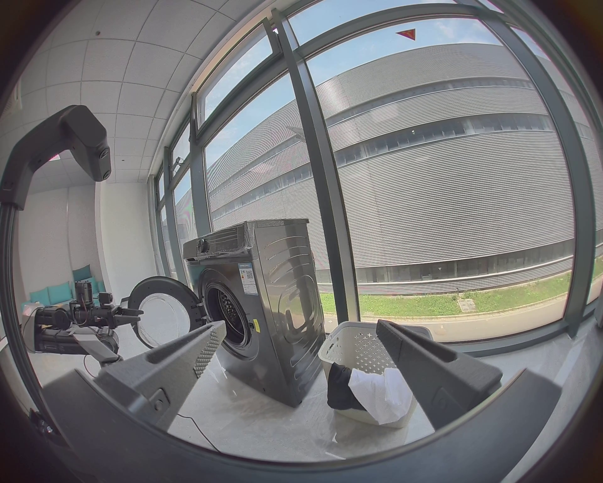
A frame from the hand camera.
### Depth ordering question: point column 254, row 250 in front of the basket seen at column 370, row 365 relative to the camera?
yes

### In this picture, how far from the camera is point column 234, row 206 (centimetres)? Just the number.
145.1

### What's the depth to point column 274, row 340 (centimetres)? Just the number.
51.5

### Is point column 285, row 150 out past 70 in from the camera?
no

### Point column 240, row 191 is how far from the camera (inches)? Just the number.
54.1

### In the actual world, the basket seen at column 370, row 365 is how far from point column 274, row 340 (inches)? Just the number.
18.4

